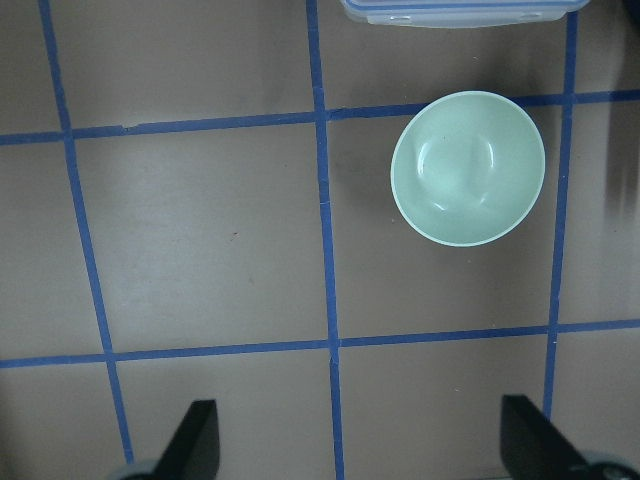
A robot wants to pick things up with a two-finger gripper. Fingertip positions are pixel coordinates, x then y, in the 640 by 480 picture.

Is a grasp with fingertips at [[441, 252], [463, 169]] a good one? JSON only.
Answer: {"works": true}

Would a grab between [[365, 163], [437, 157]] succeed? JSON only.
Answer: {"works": true}

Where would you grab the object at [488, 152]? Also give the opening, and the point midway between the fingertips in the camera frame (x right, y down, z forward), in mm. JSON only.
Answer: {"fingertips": [[426, 244], [453, 179]], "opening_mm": 66, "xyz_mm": [111, -26, 440]}

